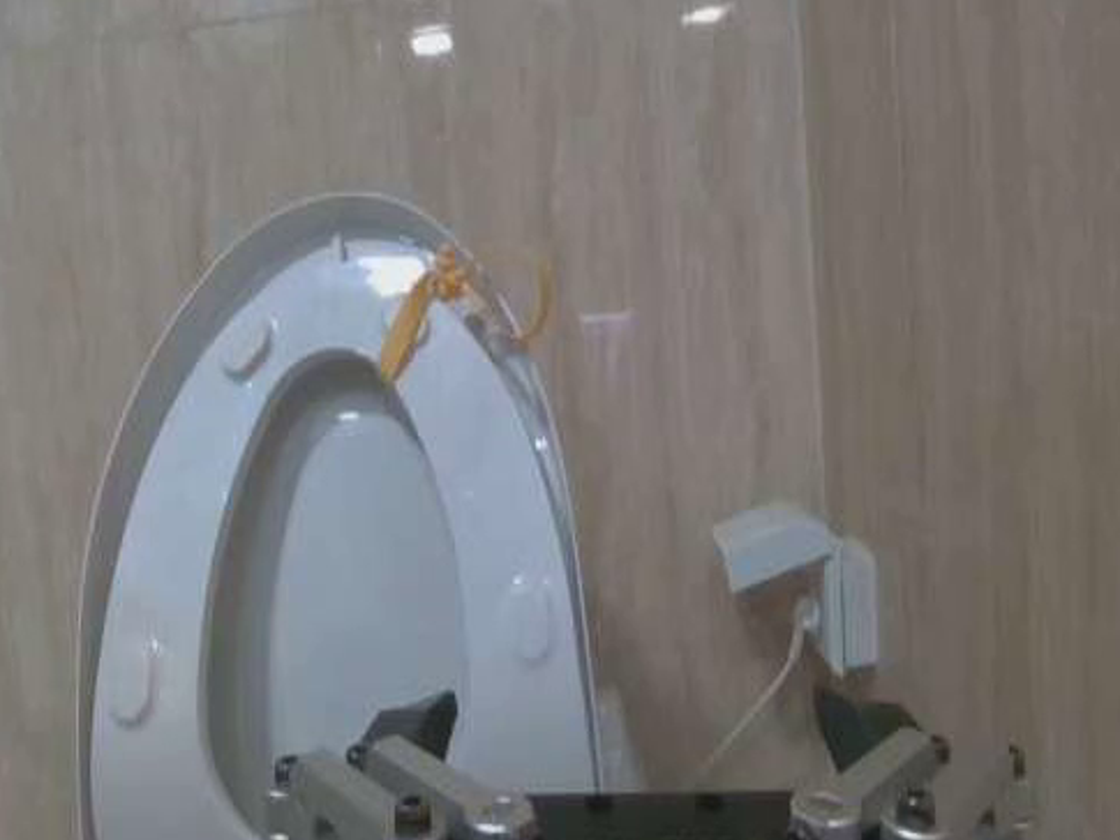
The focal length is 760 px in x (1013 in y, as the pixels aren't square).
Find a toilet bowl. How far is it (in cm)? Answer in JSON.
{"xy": [329, 543], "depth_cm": 60.6}
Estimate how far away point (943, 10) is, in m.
0.549
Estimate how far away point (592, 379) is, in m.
0.874
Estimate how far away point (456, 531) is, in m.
0.549
